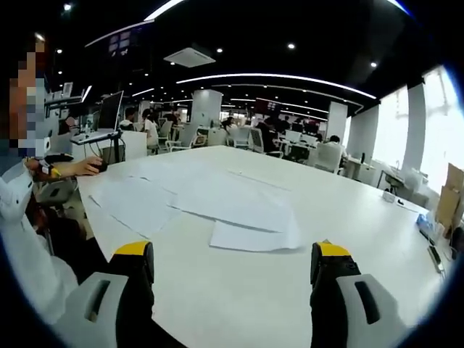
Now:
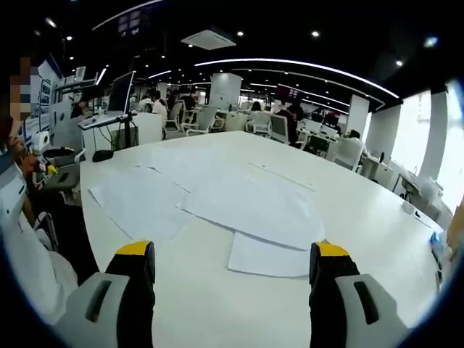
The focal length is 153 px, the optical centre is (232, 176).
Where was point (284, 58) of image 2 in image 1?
[262, 72]
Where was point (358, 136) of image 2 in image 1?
[337, 140]
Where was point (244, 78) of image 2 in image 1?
[224, 94]
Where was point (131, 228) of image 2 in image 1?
[129, 222]
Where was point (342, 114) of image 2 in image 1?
[322, 121]
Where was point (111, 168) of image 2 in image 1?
[107, 178]
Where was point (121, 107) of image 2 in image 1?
[111, 125]
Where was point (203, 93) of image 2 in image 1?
[185, 111]
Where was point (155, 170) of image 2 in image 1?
[146, 179]
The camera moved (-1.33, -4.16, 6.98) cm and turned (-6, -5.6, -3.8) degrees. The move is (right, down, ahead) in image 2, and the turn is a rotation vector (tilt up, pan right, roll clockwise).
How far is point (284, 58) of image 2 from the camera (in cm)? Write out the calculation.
Same point in image 1: (262, 72)
Lens distortion: too large to triangulate
Estimated depth ≈ 310.0 cm
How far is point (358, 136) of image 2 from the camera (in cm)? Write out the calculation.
Same point in image 1: (337, 140)
Lens distortion: too large to triangulate
Estimated depth ≈ 211.4 cm
